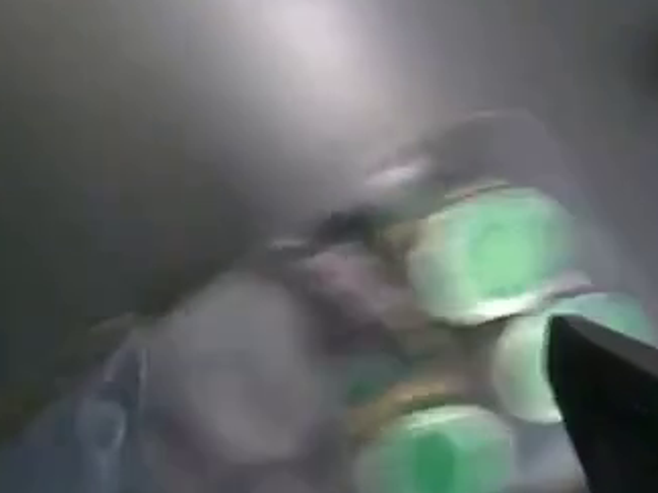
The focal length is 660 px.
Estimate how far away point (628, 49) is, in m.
0.347
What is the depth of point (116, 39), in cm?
31.5
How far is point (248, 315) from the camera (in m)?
0.293
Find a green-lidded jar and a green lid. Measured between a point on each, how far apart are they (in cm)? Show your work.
Green-lidded jar: at (518, 360), depth ≈ 24.0 cm
Green lid: at (492, 250), depth ≈ 23.2 cm
Gap in the image plane ≈ 4.2 cm
Depth gap = 24.0 - 23.2 = 0.8 cm
Total distance = sqrt(gap in the image plane^2 + depth gap^2) = sqrt(4.2^2 + 0.8^2) = 4.3 cm
